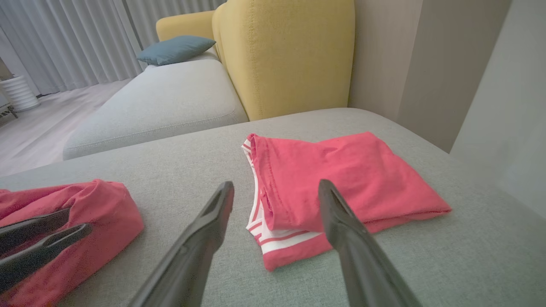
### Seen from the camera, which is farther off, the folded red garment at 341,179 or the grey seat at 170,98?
the grey seat

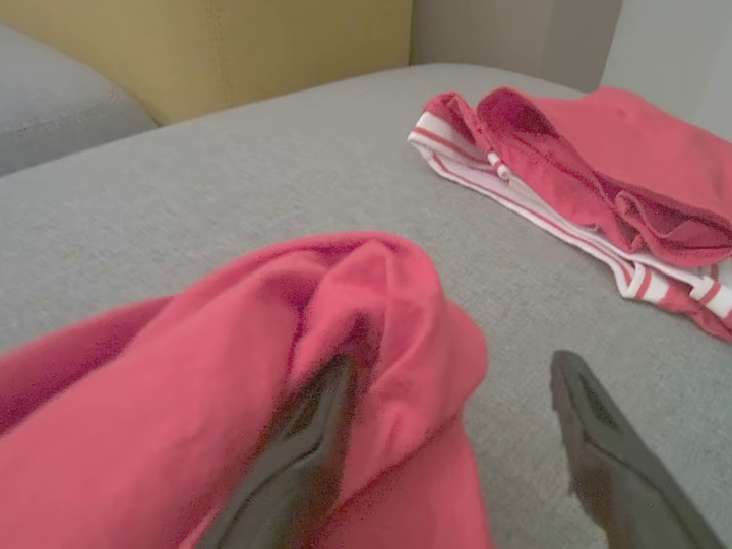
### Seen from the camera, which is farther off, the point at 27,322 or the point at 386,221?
the point at 386,221

